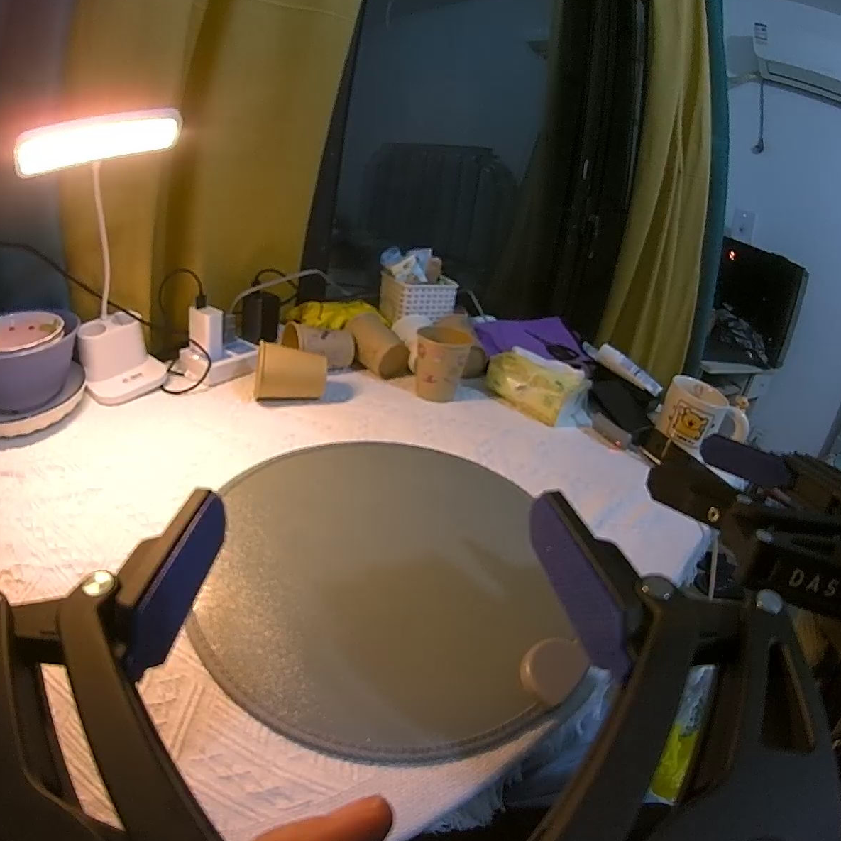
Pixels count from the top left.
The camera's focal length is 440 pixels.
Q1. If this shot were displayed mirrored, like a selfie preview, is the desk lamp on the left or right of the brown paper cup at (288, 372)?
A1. right

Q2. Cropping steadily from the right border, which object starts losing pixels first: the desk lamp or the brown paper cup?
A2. the brown paper cup

